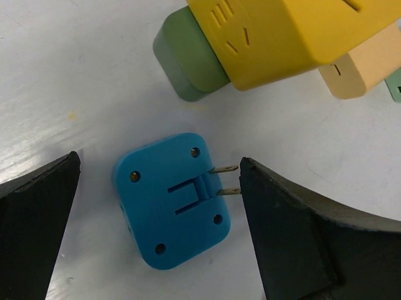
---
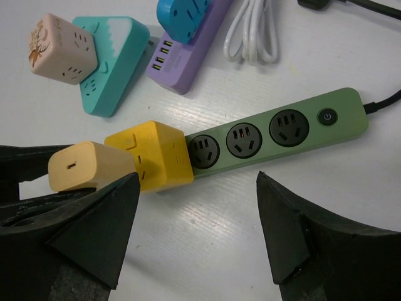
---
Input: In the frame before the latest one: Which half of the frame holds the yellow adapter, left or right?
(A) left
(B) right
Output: B
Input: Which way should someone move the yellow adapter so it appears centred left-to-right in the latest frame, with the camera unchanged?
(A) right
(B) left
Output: A
